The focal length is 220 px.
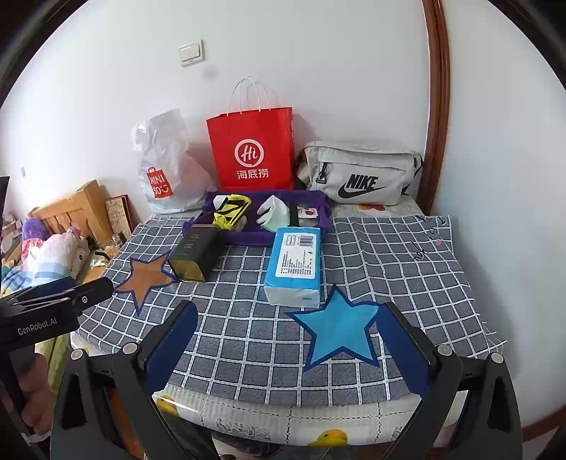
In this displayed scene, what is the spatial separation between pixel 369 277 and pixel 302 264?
0.444ft

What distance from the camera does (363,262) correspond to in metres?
0.424

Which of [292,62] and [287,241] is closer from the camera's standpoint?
[287,241]

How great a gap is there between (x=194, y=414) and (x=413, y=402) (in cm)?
31.7

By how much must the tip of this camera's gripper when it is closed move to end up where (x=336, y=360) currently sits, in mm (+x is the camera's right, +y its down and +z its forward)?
(71, 139, 150)

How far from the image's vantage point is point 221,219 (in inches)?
19.55

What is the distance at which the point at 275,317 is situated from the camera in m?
0.348

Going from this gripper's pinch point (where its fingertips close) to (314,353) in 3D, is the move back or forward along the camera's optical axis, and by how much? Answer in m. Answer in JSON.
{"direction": "forward", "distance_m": 0.165}

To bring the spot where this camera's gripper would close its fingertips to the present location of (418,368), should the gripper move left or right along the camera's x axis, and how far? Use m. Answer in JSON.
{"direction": "right", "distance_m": 0.049}

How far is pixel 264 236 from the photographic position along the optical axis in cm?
47.8

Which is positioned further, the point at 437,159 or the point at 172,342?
the point at 437,159

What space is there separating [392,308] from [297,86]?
2.237 ft

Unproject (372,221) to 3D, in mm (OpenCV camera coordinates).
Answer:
(226, -51, 550)

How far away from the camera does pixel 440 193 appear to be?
62.5cm

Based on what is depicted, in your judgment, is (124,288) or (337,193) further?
(337,193)

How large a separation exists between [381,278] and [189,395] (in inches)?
15.60

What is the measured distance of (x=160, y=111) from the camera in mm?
590

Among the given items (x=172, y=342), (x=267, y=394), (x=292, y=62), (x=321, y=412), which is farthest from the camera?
(x=292, y=62)

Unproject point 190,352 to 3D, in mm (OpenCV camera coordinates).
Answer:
(-160, 183, 300)

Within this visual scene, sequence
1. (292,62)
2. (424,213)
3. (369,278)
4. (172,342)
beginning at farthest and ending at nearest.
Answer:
(424,213) > (292,62) > (369,278) > (172,342)

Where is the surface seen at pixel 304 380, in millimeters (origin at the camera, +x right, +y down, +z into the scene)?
(23, 196, 260)

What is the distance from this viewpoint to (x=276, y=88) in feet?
1.823

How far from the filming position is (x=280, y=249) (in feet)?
1.312

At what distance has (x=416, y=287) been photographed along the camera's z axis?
37.1 cm

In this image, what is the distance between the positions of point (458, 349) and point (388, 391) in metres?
0.145

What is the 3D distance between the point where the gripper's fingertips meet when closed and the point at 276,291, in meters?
0.220

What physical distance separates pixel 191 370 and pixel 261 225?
1.149ft
